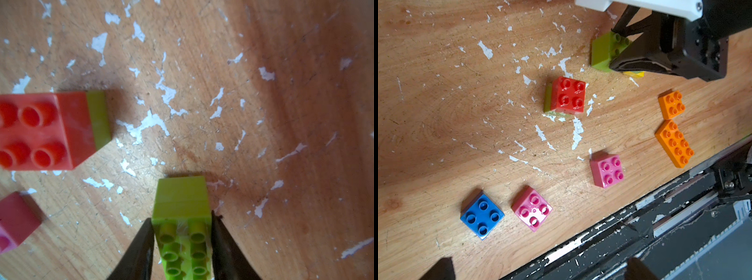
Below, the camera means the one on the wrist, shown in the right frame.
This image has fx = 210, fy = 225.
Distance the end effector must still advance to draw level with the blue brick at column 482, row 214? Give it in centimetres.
10.0 cm
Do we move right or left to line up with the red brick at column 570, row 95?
Right
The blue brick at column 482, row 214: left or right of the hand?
Left
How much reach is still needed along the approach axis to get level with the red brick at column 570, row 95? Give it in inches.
6.3 in
